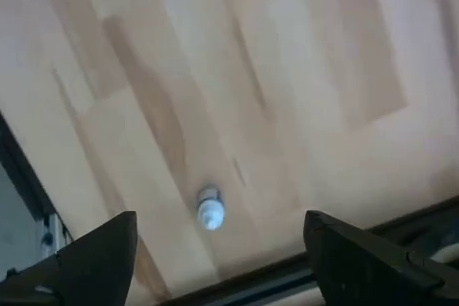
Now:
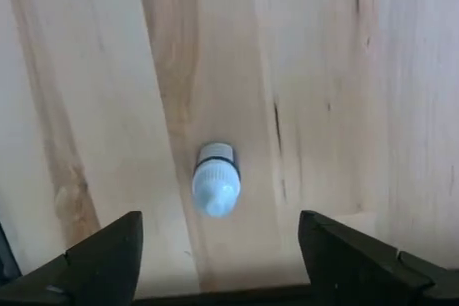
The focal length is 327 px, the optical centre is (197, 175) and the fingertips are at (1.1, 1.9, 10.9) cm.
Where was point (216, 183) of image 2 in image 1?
[210, 212]
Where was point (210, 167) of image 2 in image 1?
[206, 204]
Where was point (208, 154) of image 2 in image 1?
[203, 197]
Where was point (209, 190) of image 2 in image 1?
[207, 216]
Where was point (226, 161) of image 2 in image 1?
[214, 198]
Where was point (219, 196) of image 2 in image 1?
[213, 218]
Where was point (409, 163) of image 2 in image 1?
[316, 170]
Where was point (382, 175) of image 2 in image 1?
[303, 181]
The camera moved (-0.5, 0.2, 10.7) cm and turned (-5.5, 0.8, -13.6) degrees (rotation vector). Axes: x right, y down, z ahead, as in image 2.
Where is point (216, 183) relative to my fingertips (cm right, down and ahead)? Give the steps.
Same point in image 1: (210, 212)
Lens distortion: small, but the parallax is too slight for a reliable depth
Estimated depth ≈ 11.1 cm
Right of the camera = (x - centre x) · depth / focal length = (216 - 197) · 11.1 / 327 = 0.6 cm
Down from the camera = (y - centre y) · depth / focal length = (183 - 175) · 11.1 / 327 = 0.3 cm
Offset = (right, down, depth) - fingertips = (0.6, 0.3, 11.1) - (1.1, 1.9, 10.9) = (-0.5, -1.6, 0.2) cm
Between the fingers? maybe
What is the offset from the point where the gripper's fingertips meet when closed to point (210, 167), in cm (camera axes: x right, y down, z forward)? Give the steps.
Same point in image 1: (206, 204)
Lens distortion: small, but the parallax is too slight for a reliable depth
Estimated depth ≈ 11.6 cm
Right of the camera = (x - centre x) · depth / focal length = (210 - 197) · 11.6 / 327 = 0.5 cm
Down from the camera = (y - centre y) · depth / focal length = (167 - 175) · 11.6 / 327 = -0.3 cm
Offset = (right, down, depth) - fingertips = (0.5, -0.3, 11.6) - (1.1, 1.9, 10.9) = (-0.6, -2.2, 0.7) cm
Between the fingers? maybe
